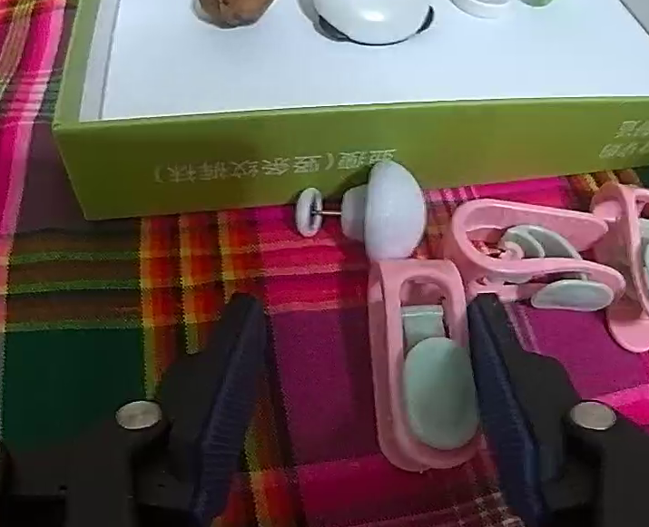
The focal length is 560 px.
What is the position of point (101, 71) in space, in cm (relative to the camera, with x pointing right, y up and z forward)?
(-7.0, 5.6, 15.5)

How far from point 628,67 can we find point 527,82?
5.8cm

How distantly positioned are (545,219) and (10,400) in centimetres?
14.1

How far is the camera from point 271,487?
11.3 centimetres

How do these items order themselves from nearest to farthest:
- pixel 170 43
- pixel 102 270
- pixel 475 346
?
pixel 475 346, pixel 102 270, pixel 170 43

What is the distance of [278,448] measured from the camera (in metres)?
0.118

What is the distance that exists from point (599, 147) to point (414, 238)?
0.072 metres

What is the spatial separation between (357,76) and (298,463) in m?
0.123

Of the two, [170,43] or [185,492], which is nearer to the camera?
[185,492]

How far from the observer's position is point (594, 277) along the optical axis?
0.427 ft

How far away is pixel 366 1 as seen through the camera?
0.174 meters

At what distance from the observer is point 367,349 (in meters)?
0.132

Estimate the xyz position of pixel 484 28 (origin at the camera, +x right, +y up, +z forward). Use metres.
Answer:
(0.063, 0.092, 0.201)

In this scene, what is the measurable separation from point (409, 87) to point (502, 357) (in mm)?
113

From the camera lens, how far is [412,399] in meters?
0.107

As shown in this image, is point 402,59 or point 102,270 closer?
point 102,270

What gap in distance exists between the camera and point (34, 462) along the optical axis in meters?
0.073

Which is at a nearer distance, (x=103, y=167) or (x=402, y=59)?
(x=103, y=167)

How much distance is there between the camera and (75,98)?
0.125 metres

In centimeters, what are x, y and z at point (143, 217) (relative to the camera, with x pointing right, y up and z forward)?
(-4.8, 1.1, 14.2)

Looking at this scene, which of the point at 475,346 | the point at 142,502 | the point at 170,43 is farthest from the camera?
the point at 170,43

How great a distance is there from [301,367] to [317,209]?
0.136 ft

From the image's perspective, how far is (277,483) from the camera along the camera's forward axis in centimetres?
11.4
